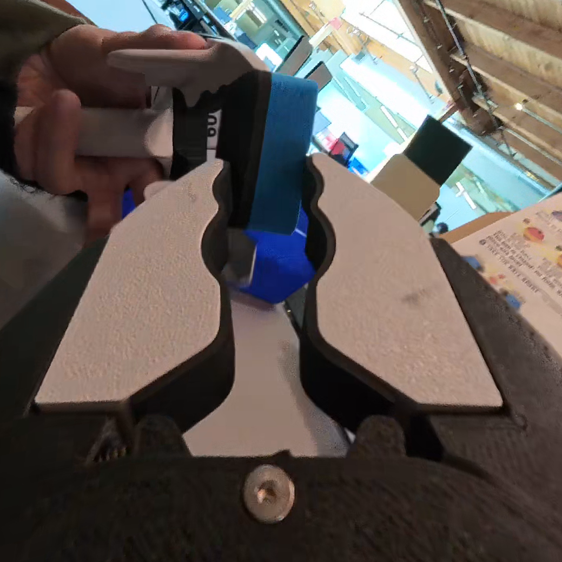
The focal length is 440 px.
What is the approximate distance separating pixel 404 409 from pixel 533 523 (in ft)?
0.061

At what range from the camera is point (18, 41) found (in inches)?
7.68

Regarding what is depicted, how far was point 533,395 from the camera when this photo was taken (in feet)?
0.233

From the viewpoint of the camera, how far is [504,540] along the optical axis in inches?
2.14

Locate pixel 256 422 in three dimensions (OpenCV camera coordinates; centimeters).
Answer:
(-2.1, 10.3, 37.4)

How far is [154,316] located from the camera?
7.9 cm

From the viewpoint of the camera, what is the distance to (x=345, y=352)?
7.5 cm

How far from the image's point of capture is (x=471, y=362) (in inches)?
2.92

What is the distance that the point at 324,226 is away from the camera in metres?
0.098

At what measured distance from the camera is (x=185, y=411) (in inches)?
3.05

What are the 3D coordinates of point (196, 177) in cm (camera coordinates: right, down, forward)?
(-2.3, -2.9, 11.1)

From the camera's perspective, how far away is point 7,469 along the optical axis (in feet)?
0.200

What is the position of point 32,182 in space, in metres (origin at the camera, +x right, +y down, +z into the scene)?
(-0.133, -0.054, 0.221)
